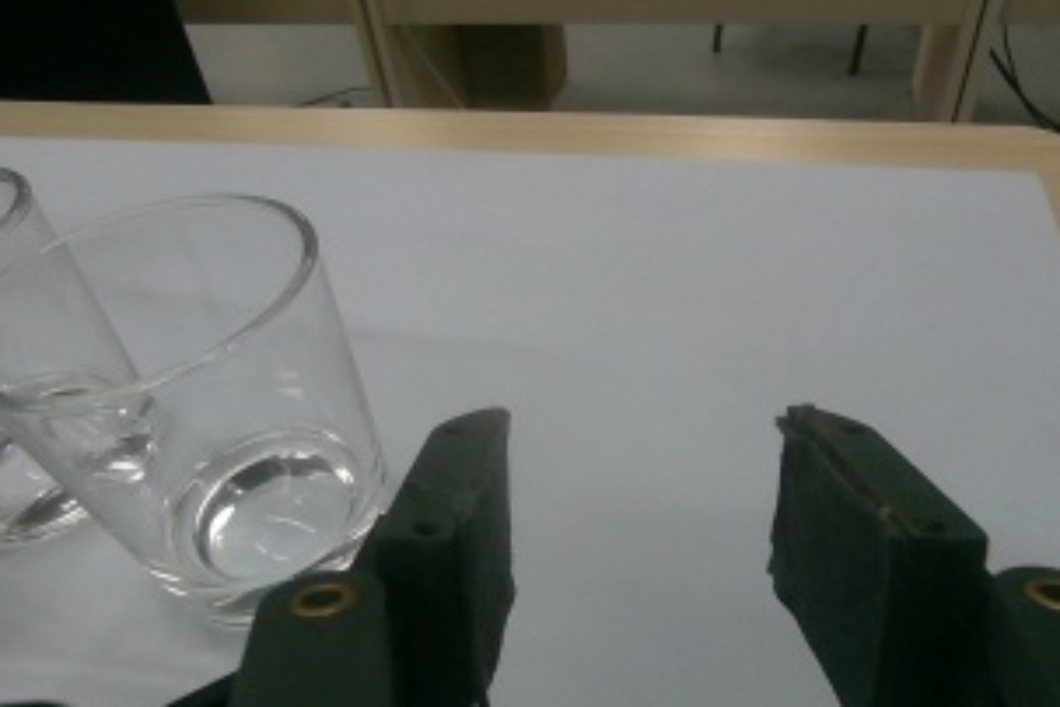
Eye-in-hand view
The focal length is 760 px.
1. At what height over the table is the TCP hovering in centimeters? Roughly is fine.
8 centimetres
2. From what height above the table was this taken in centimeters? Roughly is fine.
17 centimetres
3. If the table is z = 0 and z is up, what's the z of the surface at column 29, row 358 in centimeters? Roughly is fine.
7 centimetres
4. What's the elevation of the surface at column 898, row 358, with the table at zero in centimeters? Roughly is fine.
0 centimetres
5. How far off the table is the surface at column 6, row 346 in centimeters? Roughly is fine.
8 centimetres
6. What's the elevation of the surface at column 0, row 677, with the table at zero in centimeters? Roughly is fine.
0 centimetres
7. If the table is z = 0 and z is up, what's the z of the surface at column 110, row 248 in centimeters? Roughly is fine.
8 centimetres
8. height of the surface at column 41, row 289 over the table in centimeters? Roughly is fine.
8 centimetres
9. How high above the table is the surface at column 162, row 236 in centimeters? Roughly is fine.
8 centimetres
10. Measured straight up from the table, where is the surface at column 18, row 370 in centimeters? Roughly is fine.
7 centimetres
